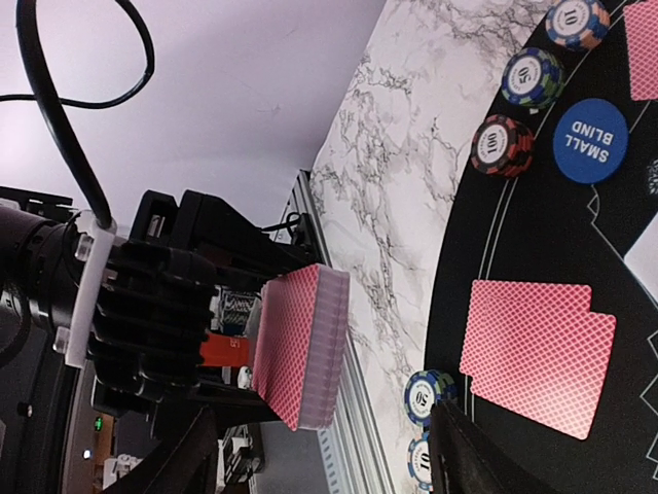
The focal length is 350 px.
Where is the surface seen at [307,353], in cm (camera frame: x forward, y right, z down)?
(12.1, -0.4, 3.8)

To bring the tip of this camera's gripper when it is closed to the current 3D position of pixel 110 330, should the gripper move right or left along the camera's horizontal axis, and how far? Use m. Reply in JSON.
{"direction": "left", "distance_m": 0.045}

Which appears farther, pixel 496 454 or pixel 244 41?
pixel 244 41

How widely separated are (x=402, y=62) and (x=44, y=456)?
4.732 metres

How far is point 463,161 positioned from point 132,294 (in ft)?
0.821

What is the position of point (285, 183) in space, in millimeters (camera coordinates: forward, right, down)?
(705, -71, -122)

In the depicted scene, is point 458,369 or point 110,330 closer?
point 110,330

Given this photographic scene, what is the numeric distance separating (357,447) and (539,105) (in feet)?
1.093

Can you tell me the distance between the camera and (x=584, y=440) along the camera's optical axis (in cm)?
12.1

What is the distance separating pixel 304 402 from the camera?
11.6 cm

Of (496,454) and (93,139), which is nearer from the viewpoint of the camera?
(496,454)

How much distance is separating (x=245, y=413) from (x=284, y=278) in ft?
0.216

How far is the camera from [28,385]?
10.199 feet

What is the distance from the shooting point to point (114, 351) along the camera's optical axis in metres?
0.066

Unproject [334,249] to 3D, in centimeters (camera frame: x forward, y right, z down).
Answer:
(45.2, 1.8, 0.6)

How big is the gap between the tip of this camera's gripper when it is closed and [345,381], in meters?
0.288

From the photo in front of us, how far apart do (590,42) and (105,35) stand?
60.6cm

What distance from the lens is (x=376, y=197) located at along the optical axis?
372 mm

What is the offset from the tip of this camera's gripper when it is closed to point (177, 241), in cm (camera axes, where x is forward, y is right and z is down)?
(4.7, -6.1, -5.3)

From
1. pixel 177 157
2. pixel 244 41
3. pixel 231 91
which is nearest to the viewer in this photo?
pixel 244 41

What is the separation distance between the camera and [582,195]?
0.497ft

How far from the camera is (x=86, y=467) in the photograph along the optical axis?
330.6 cm

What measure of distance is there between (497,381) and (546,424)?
1.73 inches

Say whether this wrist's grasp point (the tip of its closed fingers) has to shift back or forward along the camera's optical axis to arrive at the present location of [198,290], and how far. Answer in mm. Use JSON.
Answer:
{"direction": "back", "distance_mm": 22}

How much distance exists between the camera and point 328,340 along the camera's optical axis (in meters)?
0.125

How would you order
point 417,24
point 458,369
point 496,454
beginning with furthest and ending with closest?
point 417,24, point 458,369, point 496,454

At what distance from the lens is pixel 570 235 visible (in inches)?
6.17
